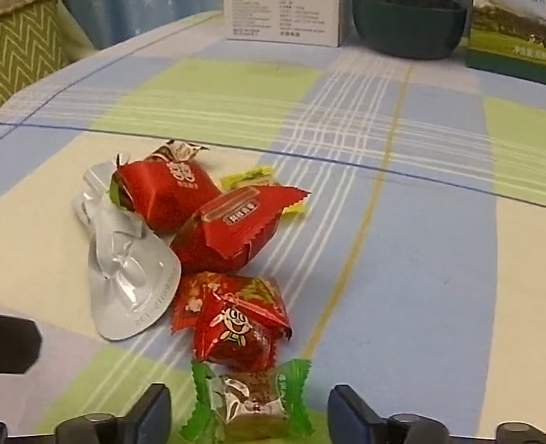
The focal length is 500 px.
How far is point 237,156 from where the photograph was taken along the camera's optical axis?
325 mm

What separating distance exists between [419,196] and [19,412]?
0.233m

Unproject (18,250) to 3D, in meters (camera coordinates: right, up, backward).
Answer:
(-0.138, -0.013, -0.250)

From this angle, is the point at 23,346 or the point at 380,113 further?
the point at 380,113

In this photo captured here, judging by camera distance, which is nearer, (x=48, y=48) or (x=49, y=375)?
(x=49, y=375)

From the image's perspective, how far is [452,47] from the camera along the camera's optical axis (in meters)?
0.505

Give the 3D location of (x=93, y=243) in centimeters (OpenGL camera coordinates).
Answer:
(-8.8, -1.0, -23.7)

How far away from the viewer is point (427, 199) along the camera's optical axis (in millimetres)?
281

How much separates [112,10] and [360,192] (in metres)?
1.241

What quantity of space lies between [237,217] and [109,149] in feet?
0.601

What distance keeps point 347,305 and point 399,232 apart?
62 mm

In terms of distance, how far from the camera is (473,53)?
0.485 meters

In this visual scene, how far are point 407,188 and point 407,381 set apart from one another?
0.140m

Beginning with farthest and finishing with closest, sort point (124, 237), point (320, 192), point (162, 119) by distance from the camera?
point (162, 119) > point (320, 192) > point (124, 237)

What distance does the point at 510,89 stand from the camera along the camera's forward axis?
0.441 meters

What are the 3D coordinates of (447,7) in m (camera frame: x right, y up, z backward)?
(0.188, 0.234, -0.486)

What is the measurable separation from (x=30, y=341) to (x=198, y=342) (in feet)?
0.191

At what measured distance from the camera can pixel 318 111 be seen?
378 mm

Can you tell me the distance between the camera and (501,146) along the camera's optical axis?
337 mm

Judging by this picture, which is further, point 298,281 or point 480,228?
point 480,228

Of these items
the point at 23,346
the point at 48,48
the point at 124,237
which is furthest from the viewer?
the point at 48,48

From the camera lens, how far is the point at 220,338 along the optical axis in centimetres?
16.7

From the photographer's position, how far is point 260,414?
0.503 feet
